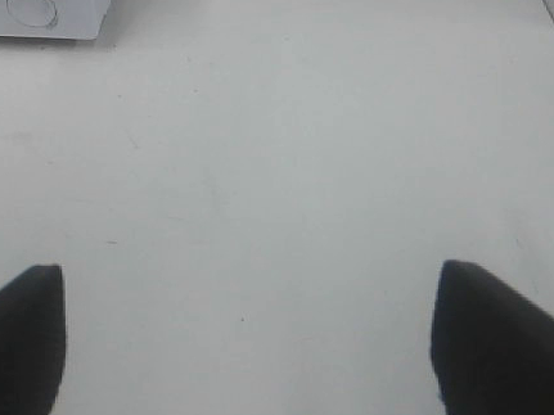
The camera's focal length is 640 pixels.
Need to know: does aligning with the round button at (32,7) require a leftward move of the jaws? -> Yes.
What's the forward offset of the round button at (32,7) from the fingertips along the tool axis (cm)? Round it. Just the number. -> 39
